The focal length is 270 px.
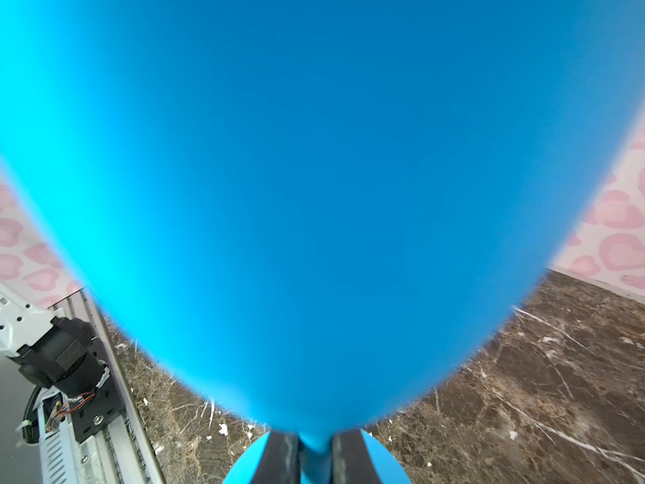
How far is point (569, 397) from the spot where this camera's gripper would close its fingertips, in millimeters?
486

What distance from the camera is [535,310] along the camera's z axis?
502mm

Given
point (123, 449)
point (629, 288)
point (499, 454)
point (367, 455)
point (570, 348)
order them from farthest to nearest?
point (629, 288) > point (570, 348) > point (123, 449) > point (499, 454) > point (367, 455)

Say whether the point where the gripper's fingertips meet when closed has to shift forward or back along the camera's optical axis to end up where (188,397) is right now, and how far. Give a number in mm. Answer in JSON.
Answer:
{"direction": "forward", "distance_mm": 356}

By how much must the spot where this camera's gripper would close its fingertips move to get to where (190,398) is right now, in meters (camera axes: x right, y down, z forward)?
(-0.223, 0.197, 0.354)

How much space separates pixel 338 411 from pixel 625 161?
2.108ft

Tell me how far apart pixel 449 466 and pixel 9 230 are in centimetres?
91.7

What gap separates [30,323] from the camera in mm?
372

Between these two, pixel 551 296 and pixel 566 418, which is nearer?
pixel 566 418

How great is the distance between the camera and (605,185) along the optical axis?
19.09 inches

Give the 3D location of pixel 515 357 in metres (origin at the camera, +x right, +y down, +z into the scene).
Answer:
(0.307, 0.171, 0.444)

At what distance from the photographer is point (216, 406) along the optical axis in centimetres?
43.4

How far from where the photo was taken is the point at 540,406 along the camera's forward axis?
39.0 centimetres

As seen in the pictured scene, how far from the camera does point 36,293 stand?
627 mm

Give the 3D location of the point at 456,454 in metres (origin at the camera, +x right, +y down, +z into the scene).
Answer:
(0.173, 0.259, 0.359)

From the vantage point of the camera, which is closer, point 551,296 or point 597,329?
point 597,329

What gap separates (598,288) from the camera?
1.708 ft

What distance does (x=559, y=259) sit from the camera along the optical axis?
58.4cm

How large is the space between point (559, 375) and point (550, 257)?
19.85 inches

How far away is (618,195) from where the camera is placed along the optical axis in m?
0.479

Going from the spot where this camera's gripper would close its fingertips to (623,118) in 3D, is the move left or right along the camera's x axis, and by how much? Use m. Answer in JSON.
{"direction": "right", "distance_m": 0.053}

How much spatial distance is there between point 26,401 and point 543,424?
84.5 centimetres

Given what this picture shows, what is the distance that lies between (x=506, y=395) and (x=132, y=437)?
57.6 cm

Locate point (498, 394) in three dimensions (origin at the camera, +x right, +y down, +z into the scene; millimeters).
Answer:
(256, 209, 407)

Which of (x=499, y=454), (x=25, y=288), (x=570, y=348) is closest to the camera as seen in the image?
(x=499, y=454)

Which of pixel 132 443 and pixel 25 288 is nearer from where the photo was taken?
pixel 132 443

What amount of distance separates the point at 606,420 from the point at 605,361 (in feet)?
0.301
